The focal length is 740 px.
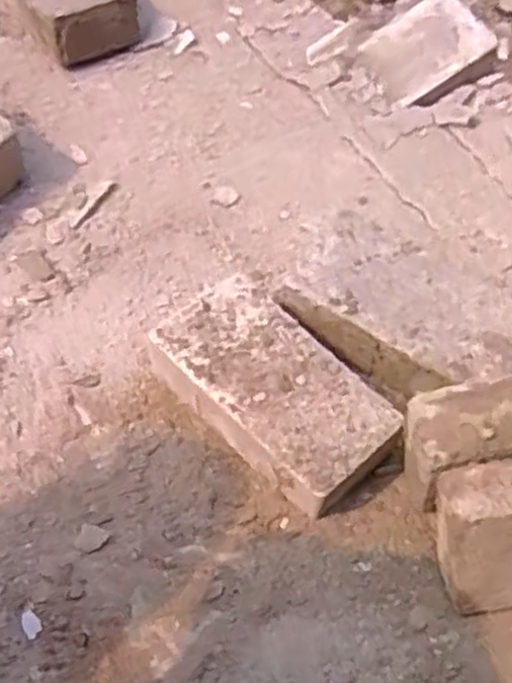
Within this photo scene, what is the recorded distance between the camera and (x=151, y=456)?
0.643 metres

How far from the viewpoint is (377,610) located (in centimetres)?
56.1

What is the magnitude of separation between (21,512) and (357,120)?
55.3cm

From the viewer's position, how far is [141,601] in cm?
56.6

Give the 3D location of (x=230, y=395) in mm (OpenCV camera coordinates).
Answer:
(-21, 46, 612)

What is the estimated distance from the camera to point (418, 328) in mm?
656

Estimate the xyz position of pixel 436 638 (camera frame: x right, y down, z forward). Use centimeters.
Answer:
(14.0, 22.9, 54.4)

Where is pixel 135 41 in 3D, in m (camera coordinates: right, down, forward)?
(-0.137, -0.324, 0.910)

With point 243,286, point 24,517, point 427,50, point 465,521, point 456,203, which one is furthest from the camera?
point 427,50

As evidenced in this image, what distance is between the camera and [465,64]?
2.946ft

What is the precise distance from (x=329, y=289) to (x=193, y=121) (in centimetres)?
29.1

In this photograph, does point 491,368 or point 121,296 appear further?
point 121,296

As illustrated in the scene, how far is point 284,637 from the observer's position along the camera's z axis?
1.790ft

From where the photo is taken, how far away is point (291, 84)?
2.931ft

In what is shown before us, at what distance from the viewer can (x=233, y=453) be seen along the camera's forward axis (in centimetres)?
64.2

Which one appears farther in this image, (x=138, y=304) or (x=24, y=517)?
(x=138, y=304)

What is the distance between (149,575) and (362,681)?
18.9 cm

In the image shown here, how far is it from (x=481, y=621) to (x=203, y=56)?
0.685m

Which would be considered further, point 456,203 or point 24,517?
point 456,203

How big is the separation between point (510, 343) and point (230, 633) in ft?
1.108

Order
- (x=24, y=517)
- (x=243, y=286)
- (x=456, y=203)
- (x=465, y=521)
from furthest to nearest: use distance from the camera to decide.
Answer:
1. (x=456, y=203)
2. (x=243, y=286)
3. (x=24, y=517)
4. (x=465, y=521)

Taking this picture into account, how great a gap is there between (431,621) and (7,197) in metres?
0.572

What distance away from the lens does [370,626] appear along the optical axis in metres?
0.551
